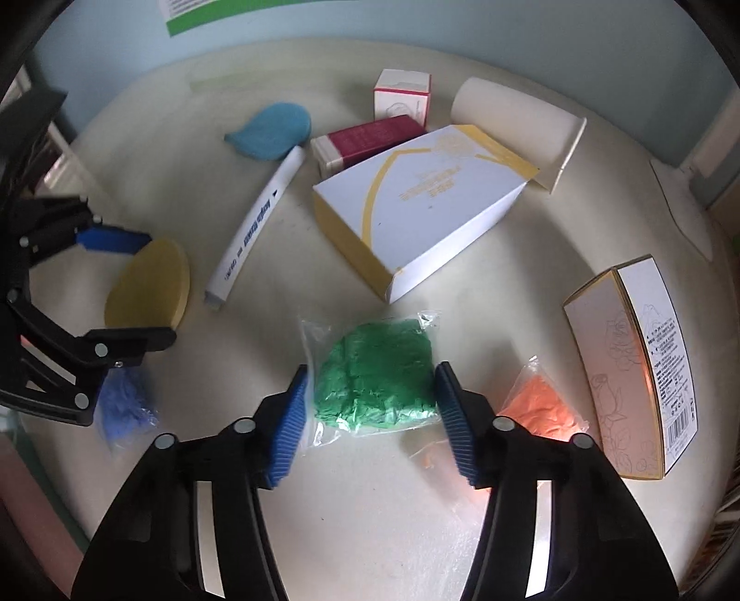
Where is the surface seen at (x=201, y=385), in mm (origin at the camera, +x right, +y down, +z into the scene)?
(-88, 43, 122)

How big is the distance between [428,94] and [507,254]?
120 mm

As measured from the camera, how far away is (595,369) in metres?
0.116

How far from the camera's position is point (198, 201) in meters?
0.166

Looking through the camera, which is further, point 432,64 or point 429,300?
point 432,64

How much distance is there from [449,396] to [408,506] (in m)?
0.060

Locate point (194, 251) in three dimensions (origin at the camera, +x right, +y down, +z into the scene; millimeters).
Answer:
(-113, -31, 150)

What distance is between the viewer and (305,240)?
0.498ft

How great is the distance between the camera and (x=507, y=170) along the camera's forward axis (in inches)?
5.05

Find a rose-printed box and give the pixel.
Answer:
[634, 365]

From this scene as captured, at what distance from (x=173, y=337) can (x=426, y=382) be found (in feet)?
0.434

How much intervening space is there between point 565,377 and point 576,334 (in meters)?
0.025

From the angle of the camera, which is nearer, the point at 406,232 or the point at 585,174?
the point at 406,232

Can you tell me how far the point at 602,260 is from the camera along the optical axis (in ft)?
0.497

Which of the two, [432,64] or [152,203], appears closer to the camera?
[152,203]

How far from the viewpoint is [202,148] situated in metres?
0.191

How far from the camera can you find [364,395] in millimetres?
108

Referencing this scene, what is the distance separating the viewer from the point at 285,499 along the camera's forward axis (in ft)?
0.338
